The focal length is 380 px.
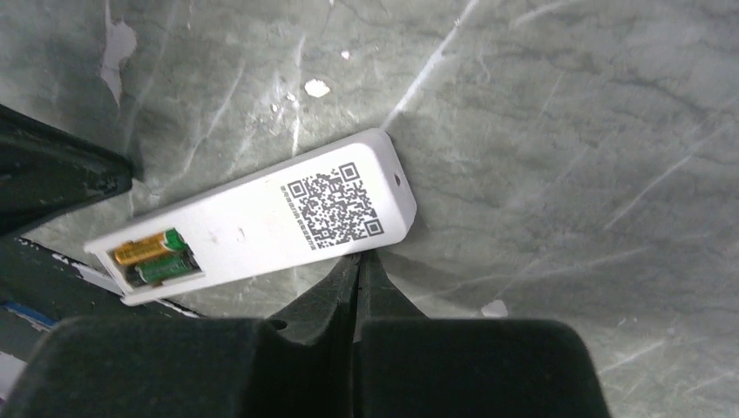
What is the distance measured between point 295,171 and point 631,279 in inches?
4.65

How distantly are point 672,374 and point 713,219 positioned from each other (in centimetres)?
6.5

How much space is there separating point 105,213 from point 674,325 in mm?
247

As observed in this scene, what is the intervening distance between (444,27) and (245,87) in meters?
0.072

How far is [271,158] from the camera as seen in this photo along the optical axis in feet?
0.477

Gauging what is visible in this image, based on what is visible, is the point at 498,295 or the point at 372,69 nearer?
the point at 372,69

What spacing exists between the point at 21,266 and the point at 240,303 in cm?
15.0

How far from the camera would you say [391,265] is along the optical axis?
5.97 inches

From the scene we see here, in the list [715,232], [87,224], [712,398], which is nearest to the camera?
[715,232]

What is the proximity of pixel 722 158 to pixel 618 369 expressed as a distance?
86 mm

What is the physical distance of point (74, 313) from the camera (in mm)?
231

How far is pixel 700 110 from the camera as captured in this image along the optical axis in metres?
0.102

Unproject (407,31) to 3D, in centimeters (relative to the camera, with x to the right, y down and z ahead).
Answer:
(0.9, -5.3, 11.3)

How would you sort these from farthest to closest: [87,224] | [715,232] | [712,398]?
[87,224]
[712,398]
[715,232]

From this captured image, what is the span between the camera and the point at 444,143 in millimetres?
124

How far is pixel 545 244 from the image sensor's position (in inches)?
5.13

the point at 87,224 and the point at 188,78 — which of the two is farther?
the point at 87,224

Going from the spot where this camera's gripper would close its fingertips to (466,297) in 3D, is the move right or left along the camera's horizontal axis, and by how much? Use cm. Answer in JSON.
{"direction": "right", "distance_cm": 4.1}

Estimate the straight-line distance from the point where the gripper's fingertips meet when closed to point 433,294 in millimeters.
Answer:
33

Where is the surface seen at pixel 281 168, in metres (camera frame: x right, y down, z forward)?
(-0.031, -0.013, 0.125)

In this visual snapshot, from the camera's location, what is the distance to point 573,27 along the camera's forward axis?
0.332 ft

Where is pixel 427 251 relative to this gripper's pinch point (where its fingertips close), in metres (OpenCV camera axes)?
(0.025, -0.002, -0.005)

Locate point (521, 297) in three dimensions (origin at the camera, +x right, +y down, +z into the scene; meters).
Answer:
(0.055, 0.034, 0.142)

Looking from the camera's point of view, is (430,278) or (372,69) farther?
(430,278)

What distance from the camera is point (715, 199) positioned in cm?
11.0

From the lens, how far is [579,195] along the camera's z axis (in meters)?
0.120

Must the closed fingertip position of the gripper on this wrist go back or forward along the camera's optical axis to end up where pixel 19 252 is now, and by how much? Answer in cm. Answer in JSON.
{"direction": "forward", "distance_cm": 7.0}
